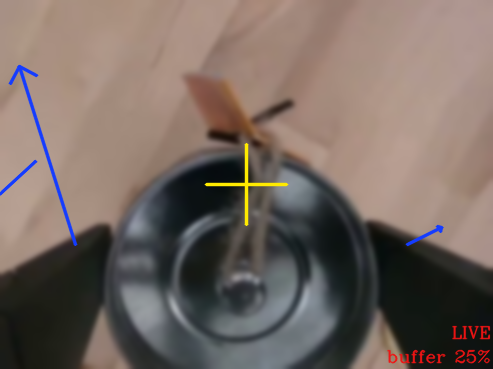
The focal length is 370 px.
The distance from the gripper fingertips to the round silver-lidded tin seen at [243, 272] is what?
17mm
